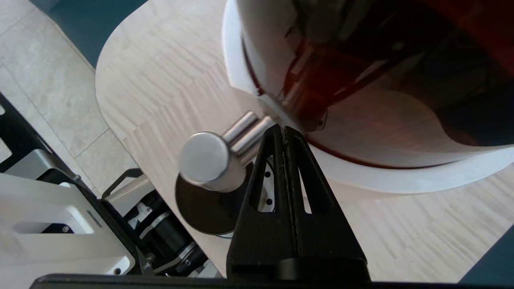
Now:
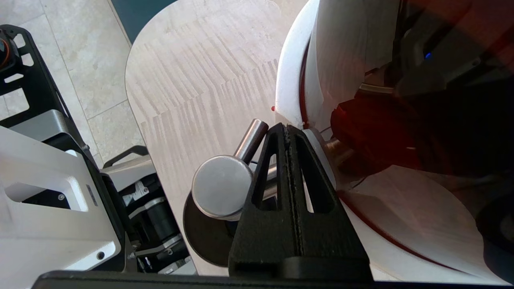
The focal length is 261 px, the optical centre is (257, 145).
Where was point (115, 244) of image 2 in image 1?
[129, 258]
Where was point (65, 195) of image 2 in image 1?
[69, 225]
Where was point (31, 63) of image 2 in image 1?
[2, 112]
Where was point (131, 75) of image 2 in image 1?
[102, 97]
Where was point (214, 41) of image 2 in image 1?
[172, 46]
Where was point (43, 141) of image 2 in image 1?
[36, 179]
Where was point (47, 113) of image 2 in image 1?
[31, 154]
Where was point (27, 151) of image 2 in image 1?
[20, 189]
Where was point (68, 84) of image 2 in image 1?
[47, 129]
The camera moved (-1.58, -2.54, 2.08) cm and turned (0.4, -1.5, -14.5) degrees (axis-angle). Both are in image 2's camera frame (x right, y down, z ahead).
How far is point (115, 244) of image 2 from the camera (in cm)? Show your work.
Match in image 1: (129, 258)
Lens distortion: small
Corrected for the turn = (129, 258) rotated by (-0.4, 1.5, 14.5) degrees = (113, 224)
Parallax in y = 224 - 244 = -20 px
Pixels from centre = 224 - 145 = 79 px
Depth = (focal length * move down - pixels from centre * move ahead) / parallax = (261 * (-2.54) - 79 * 2.08) / (-20) = (-662.94 - 164.32) / (-20) = -827.26 / (-20) = 41.4 cm
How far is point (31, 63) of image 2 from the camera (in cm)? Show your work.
Match in image 1: (2, 112)
Lens distortion: small
Corrected for the turn = (2, 112) rotated by (-0.4, 1.5, 14.5) degrees = (31, 54)
Parallax in y = 54 - 63 = -9 px, too small to triangulate
Estimated depth ≈ 52.3 cm
